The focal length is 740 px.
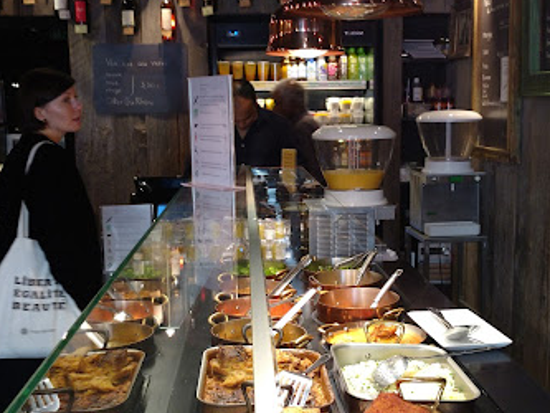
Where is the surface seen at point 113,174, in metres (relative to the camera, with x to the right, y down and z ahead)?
(-1.54, -0.30, 7.13)

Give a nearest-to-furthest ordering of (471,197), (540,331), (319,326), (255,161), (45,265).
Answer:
(319,326), (45,265), (540,331), (471,197), (255,161)

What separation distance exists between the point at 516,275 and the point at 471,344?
2.00 meters

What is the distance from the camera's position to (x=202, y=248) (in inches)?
105

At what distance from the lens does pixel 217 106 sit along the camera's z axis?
3588mm

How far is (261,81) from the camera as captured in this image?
22.3 feet

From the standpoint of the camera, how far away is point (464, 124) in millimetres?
4637

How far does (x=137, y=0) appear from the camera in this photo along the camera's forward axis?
6.91 meters

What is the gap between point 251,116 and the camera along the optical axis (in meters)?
6.22

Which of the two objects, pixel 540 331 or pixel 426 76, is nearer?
pixel 540 331

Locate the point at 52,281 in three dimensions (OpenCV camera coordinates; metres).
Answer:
(-0.98, 0.33, 3.31)

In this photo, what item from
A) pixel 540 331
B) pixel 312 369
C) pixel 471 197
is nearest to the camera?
pixel 312 369

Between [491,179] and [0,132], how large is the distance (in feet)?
16.3

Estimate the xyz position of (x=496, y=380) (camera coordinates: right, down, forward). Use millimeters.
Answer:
(659, 518, 2160)

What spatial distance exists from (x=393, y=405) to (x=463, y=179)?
9.27 feet

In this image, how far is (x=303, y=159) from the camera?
6629 mm

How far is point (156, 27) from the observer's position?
696cm

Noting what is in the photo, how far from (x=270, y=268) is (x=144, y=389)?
4.87ft

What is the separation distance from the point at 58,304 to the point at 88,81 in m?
4.06

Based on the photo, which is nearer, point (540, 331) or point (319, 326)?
point (319, 326)

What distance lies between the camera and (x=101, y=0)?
6796mm

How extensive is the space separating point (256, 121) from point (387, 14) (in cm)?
357
